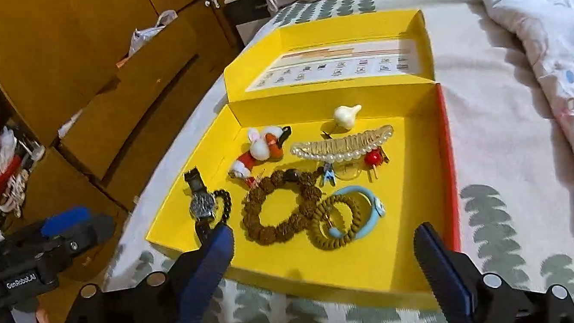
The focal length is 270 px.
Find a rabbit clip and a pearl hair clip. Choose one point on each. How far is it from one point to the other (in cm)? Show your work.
Rabbit clip: pixel (263, 142), depth ≈ 34.0 cm
Pearl hair clip: pixel (344, 144), depth ≈ 28.4 cm
Offset across the image ≈ 10.1 cm
Depth offset = 34.0 − 28.4 = 5.6 cm
Straight-line distance = √(offset across the image² + depth offset²) = √(10.1² + 5.6²) = 11.5 cm
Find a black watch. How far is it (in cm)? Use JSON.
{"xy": [201, 204], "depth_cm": 31.8}
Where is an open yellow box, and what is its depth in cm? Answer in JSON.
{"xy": [405, 190], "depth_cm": 26.8}
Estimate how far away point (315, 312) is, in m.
0.214
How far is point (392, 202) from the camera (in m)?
0.261
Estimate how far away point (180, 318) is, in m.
0.060
